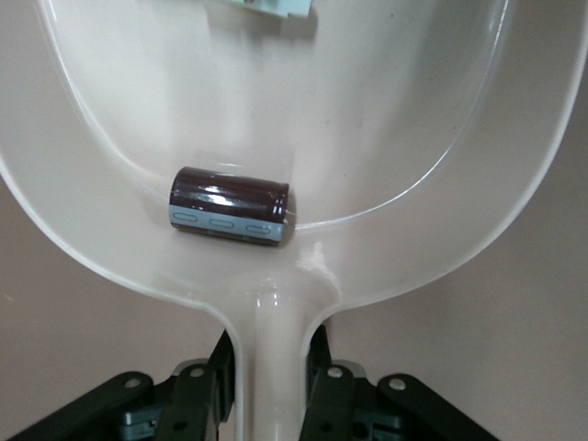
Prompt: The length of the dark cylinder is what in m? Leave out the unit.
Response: 0.055

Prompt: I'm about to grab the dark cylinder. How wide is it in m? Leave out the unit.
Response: 0.030

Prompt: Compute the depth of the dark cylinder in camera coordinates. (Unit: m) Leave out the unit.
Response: 0.169

